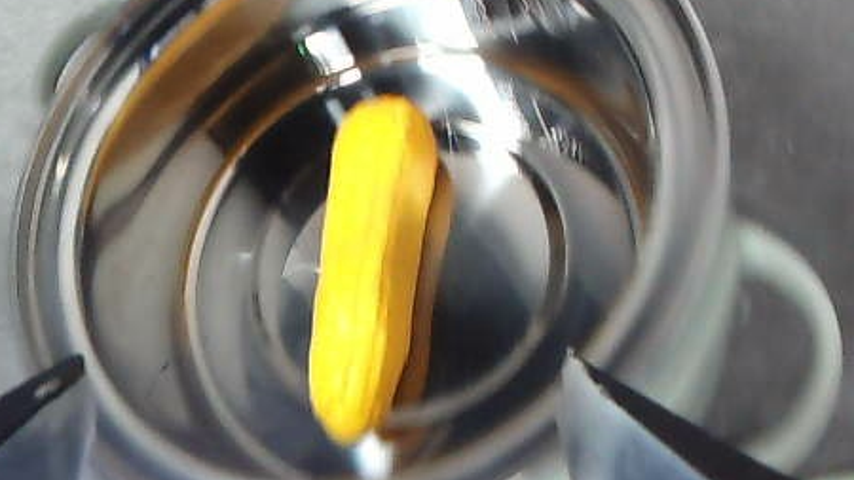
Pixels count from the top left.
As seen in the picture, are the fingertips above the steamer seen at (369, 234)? no
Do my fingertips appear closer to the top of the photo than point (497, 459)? yes
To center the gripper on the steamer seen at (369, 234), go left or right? right
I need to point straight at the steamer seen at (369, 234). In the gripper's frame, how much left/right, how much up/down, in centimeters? right 1.6 cm; down 5.0 cm
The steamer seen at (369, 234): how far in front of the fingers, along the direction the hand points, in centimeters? 17.7 cm
